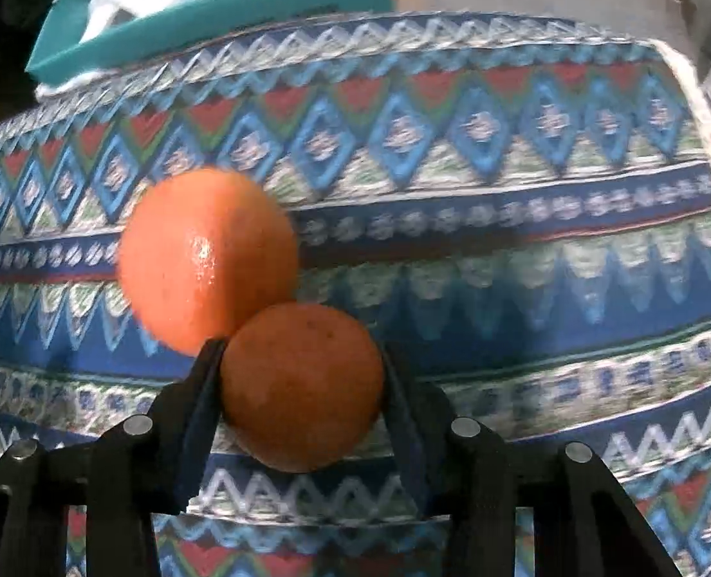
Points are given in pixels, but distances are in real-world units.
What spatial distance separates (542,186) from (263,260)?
0.124 metres

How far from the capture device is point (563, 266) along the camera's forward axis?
0.498ft

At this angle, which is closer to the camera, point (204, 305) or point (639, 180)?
point (204, 305)

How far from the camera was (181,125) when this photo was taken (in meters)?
0.170

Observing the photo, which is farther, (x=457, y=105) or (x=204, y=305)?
(x=457, y=105)

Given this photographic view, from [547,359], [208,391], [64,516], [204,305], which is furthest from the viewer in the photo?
[547,359]

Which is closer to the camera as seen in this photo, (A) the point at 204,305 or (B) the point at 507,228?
(A) the point at 204,305

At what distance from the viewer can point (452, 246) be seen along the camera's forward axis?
160 mm

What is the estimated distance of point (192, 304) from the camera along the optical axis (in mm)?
113

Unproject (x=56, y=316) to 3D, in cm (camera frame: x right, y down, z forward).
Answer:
(-15.3, 1.8, 16.4)

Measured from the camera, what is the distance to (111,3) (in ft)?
0.892

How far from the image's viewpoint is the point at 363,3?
266 mm

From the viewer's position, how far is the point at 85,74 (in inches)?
10.23

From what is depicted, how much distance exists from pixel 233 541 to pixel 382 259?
0.134 meters

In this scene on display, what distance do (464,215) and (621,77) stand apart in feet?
0.401

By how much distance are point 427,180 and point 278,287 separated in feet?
0.270

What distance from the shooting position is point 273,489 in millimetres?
142

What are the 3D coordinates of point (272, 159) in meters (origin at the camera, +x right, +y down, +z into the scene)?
(-0.037, -0.058, 0.170)

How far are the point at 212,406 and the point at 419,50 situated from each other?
0.572 feet

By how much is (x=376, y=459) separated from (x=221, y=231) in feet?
0.332

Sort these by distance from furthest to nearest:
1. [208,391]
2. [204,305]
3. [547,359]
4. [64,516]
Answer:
1. [547,359]
2. [204,305]
3. [208,391]
4. [64,516]

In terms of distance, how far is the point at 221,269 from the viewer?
0.114 meters

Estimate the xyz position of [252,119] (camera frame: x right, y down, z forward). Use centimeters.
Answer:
(-4.7, -7.9, 16.9)
